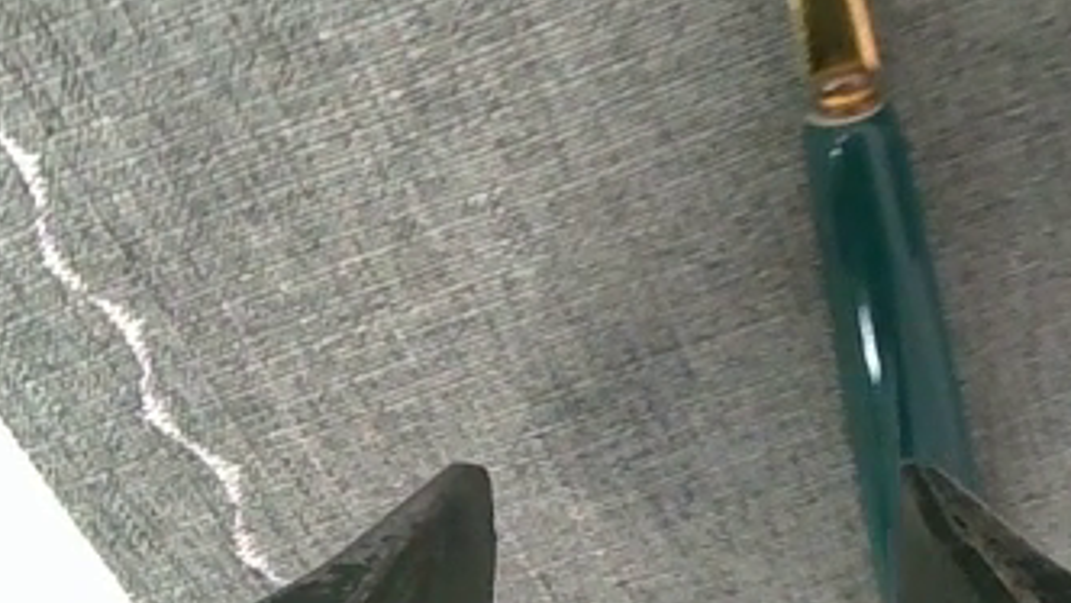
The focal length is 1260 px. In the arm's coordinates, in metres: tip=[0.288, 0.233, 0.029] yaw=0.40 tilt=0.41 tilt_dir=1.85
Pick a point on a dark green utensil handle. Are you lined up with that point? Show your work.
Dark green utensil handle: at (898, 372)
Going straight down, the gripper lands at: (680, 408)
Gap right in the image ~ 0.027 m
Gap up in the image ~ 0.008 m
Image right, in the arm's axes = (cos(yaw), sin(yaw)) = (cos(0.40), sin(0.40)) = (0.921, 0.389)
Image up, in the arm's axes = (-sin(yaw), cos(yaw)) = (-0.389, 0.921)
Move = gap right * image right + gap up * image up = 0.027 * (0.921, 0.389) + 0.008 * (-0.389, 0.921) = (0.022, 0.018) m
Goal = tip + move = (0.288, 0.233) + (0.022, 0.018) = (0.310, 0.251) m
Distance to move = sqrt(0.022**2 + 0.018**2) = 0.028 m
Lined up (within 0.02 m)? 0.028 >= 0.02, so no
